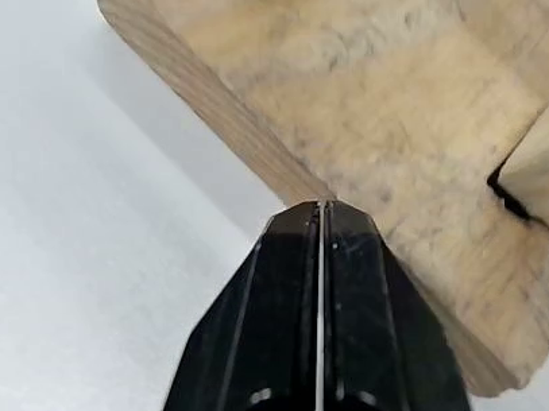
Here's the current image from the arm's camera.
How far does the camera sit from the spot at column 42, row 359? Reply in plain English.
The z-distance from the camera to the spot at column 42, row 359 is 10.7 cm.
Estimate the distance from the camera to the spot at column 146, row 267. Reply in plain English.
The spot at column 146, row 267 lies at roughly 11.6 cm from the camera.
What's the distance to the spot at column 11, row 85 from the camera position? Reply in plain English.
The distance from the camera to the spot at column 11, row 85 comes out to 13.1 cm.
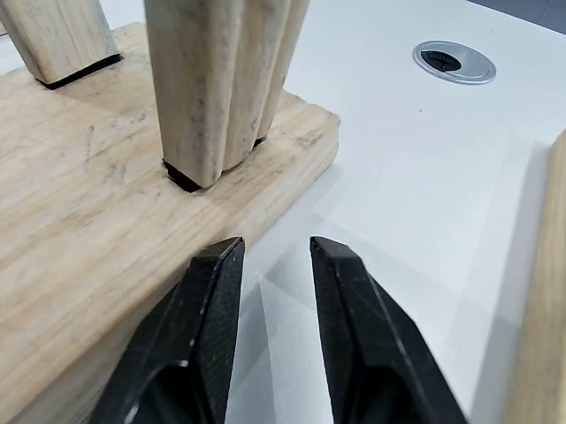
How far does the camera sit from the spot at column 76, row 321? Reply in plain English.
The z-distance from the camera to the spot at column 76, row 321 is 7.1 cm.
Estimate the distance from the camera to the spot at column 497, row 197. Reply in plain English.
The spot at column 497, row 197 lies at roughly 13.9 cm from the camera.
What's the distance to the spot at column 69, row 68 from the camera position? Reply in plain English.
The distance from the camera to the spot at column 69, row 68 comes out to 12.0 cm.
